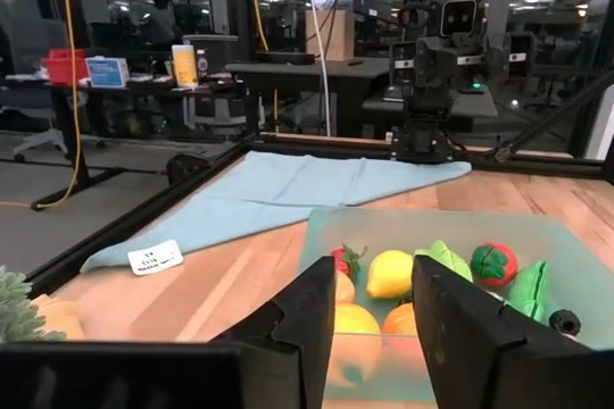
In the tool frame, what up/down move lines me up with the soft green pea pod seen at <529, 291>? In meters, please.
0.12 m down.
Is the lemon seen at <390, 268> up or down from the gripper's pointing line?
Down.
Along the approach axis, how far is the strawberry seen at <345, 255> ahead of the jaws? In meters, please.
About 0.24 m.
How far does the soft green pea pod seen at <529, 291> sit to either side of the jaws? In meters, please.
0.15 m to the right.
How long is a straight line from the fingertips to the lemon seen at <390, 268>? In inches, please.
roughly 9 in
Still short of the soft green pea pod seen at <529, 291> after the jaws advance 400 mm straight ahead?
nope
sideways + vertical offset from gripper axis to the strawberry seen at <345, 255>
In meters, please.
0.01 m to the left / 0.12 m down.
